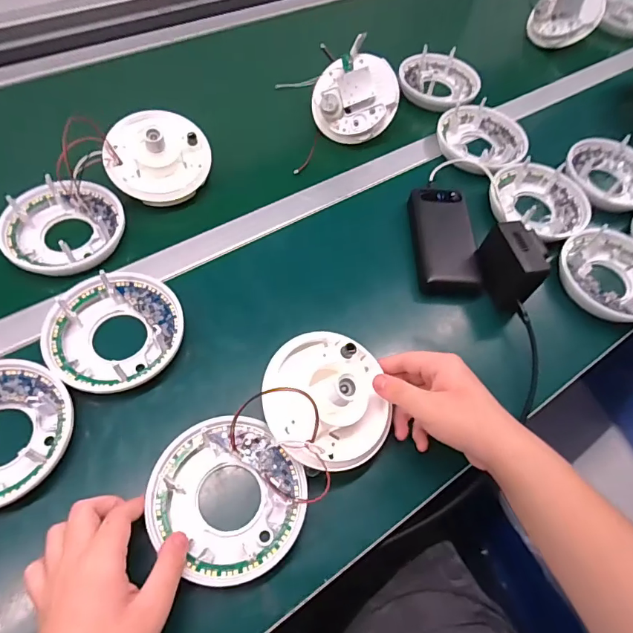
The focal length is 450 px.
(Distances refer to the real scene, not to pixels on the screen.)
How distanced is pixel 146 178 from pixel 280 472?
0.385 metres

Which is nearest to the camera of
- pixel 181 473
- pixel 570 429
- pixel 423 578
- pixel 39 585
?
pixel 39 585

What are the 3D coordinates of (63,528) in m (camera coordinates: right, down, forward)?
(-0.195, 0.164, 0.346)

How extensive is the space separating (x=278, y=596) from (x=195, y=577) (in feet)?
0.233

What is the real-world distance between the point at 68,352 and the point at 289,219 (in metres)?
0.289

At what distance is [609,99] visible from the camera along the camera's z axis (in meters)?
0.777

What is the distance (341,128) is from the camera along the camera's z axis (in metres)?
0.634

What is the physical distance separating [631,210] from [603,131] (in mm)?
273

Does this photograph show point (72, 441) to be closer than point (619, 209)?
Yes

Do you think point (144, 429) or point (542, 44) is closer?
point (144, 429)

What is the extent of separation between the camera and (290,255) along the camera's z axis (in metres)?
0.541

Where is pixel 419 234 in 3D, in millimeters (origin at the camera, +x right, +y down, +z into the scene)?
(128, -102, 556)

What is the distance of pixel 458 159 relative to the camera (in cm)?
63.0

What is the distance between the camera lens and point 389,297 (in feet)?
1.737

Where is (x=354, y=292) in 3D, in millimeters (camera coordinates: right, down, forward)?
(46, -29, 534)

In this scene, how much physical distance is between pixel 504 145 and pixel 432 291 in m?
0.289

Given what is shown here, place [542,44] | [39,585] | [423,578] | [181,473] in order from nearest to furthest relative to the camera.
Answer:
[39,585]
[181,473]
[423,578]
[542,44]

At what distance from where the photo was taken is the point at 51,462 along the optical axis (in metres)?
0.387

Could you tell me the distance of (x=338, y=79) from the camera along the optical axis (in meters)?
0.629

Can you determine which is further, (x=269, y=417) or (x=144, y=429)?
(x=144, y=429)

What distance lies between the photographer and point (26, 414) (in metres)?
0.415

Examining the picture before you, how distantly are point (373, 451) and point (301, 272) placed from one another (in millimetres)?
227

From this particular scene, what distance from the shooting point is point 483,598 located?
0.509 metres
